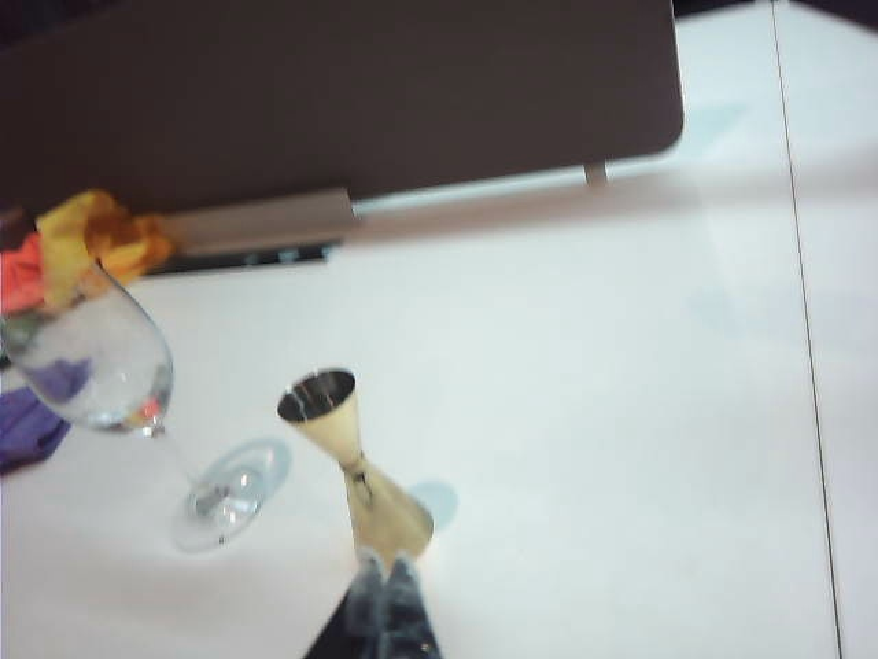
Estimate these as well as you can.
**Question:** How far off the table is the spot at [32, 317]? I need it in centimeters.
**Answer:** 19.3 cm

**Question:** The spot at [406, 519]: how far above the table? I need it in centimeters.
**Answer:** 2.1 cm

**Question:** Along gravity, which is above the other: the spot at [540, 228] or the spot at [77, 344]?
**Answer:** the spot at [77, 344]

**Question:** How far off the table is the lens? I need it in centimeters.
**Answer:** 30.2 cm

